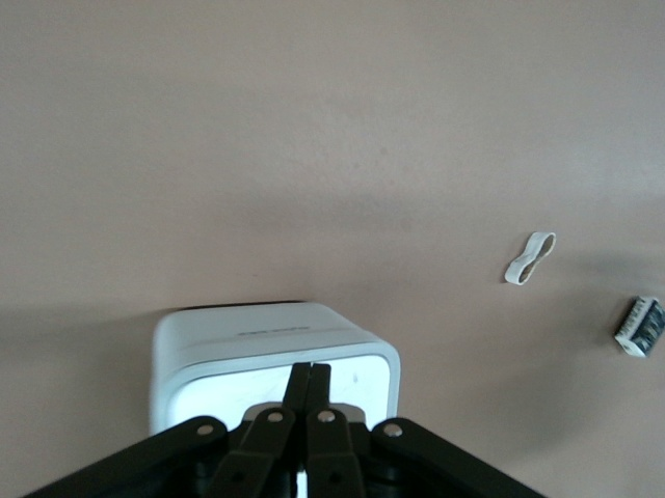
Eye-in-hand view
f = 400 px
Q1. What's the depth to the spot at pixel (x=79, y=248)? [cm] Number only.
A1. 27.1

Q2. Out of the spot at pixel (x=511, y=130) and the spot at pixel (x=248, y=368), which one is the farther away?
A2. spot at pixel (x=511, y=130)

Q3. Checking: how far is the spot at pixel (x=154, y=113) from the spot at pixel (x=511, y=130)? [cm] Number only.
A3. 34.6

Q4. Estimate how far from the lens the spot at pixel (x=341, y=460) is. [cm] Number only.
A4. 9.3

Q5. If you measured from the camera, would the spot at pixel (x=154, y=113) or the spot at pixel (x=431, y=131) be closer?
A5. spot at pixel (x=154, y=113)

